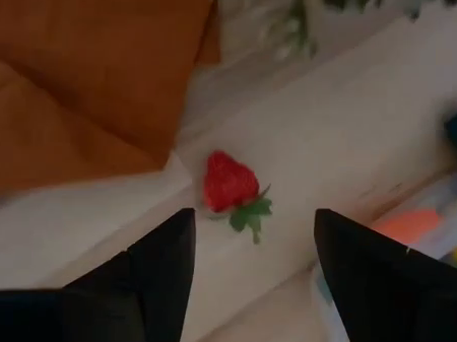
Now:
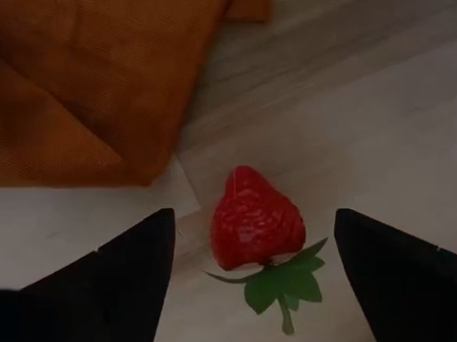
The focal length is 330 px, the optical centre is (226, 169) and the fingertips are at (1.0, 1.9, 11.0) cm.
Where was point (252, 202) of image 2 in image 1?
[226, 171]
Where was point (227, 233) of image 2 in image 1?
[215, 191]
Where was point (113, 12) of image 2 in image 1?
[127, 69]
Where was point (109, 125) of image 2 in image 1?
[134, 137]
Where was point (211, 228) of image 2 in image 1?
[204, 190]
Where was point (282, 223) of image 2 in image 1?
[245, 181]
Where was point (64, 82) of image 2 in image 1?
[101, 114]
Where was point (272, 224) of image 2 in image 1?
[239, 182]
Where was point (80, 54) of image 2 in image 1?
[110, 97]
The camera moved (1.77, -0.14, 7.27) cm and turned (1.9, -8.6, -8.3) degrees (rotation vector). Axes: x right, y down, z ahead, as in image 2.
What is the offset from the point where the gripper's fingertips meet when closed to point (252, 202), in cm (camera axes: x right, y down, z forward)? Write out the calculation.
In image 1: (226, 171)
Lens distortion: small
Without the rotation = (226, 171) rotated by (-1.9, 8.6, 8.3) degrees = (275, 186)
Shift in x = 275 - 252 = 23 px
Pixels from centre = 275 - 226 = 49 px
Depth = (focal length * move right - pixels from centre * move ahead) / shift = (330 * 1.77 - 49 * 7.27) / 23 = (584.1 - 356.23) / 23 = 227.87 / 23 = 9.9 cm
Right of the camera = (x - centre x) * depth / focal length = (252 - 226) * 9.9 / 330 = 0.8 cm
Down from the camera = (y - centre y) * depth / focal length = (202 - 169) * 9.9 / 330 = 1.0 cm
From the fingertips = (right, down, depth) - fingertips = (0.8, 1.0, 9.9) - (1.0, 1.9, 11.0) = (-0.2, -0.9, -1.1) cm
If I closed now, would that point be between the fingertips? maybe
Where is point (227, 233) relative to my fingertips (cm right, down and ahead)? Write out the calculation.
In image 1: (215, 191)
Lens distortion: small
Without the rotation = (215, 191) rotated by (-1.9, 8.6, 8.3) degrees = (261, 204)
Shift in x = 261 - 227 = 34 px
Pixels from centre = 261 - 226 = 35 px
Depth = (focal length * move right - pixels from centre * move ahead) / shift = (330 * 1.77 - 35 * 7.27) / 34 = (584.1 - 254.45) / 34 = 329.65 / 34 = 9.7 cm
Right of the camera = (x - centre x) * depth / focal length = (227 - 226) * 9.7 / 330 = 0.0 cm
Down from the camera = (y - centre y) * depth / focal length = (233 - 169) * 9.7 / 330 = 1.9 cm
From the fingertips = (right, down, depth) - fingertips = (0.0, 1.9, 9.7) - (1.0, 1.9, 11.0) = (-1.0, 0.0, -1.3) cm
If I closed now, would that point be between the fingertips? yes
